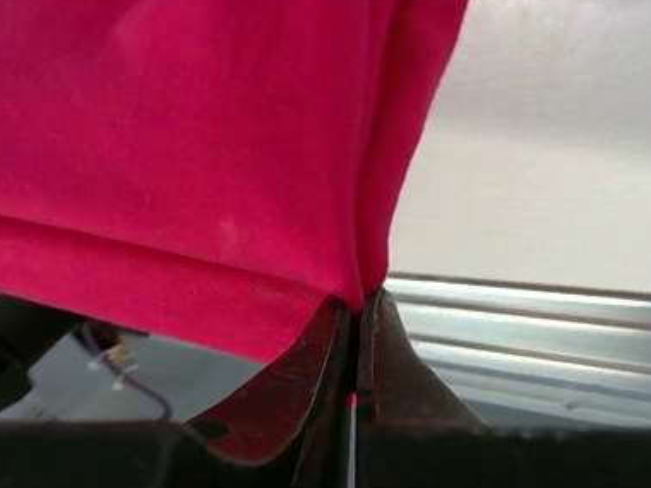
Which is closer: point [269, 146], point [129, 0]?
Point [269, 146].
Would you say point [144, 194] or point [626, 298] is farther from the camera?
Point [626, 298].
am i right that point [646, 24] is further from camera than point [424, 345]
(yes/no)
No.
